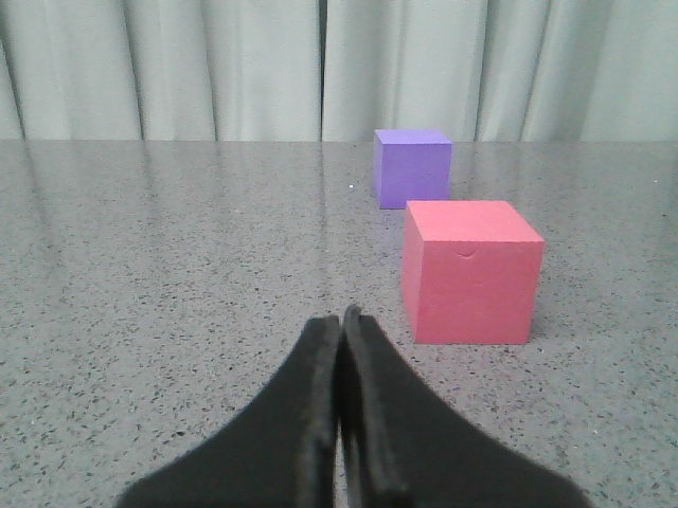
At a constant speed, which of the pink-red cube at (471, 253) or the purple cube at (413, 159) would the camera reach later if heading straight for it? the purple cube
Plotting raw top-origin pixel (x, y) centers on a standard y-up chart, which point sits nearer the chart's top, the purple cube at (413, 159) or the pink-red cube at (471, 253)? the pink-red cube
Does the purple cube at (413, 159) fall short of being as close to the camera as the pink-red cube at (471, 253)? yes
